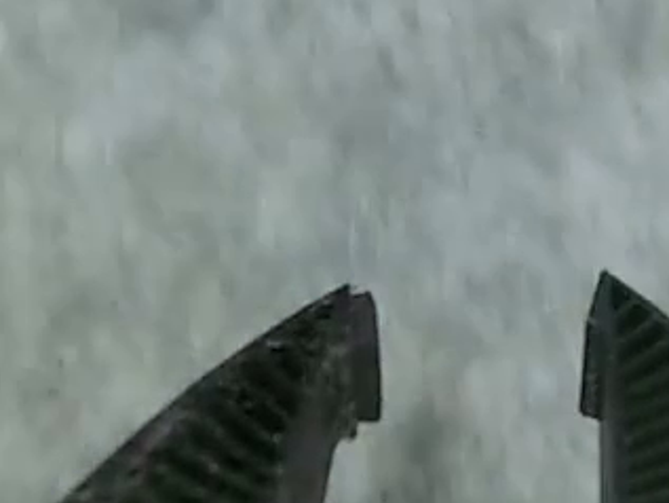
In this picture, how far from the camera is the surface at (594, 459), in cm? roughly 17.3 centimeters
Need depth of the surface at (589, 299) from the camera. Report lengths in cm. roughly 16.7 centimeters
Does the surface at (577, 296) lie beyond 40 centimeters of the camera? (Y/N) N
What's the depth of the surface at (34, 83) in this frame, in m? roughly 0.152 meters
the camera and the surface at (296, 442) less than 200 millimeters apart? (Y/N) Y
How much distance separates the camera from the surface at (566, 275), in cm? roughly 16.6 centimeters
